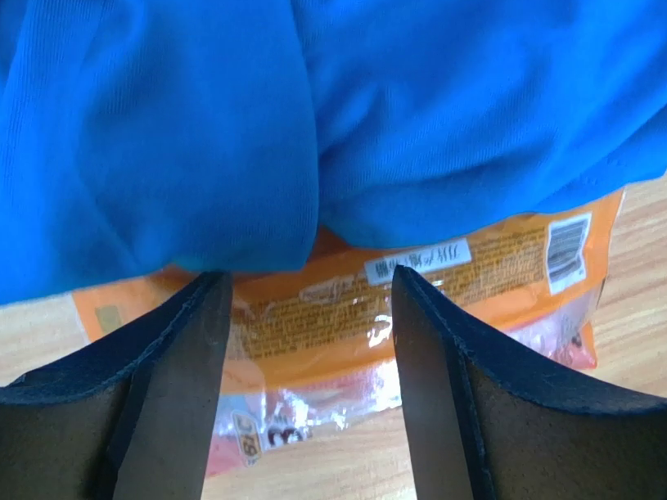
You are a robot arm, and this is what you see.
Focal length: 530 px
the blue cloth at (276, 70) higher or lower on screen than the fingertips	higher
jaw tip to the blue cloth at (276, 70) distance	64mm
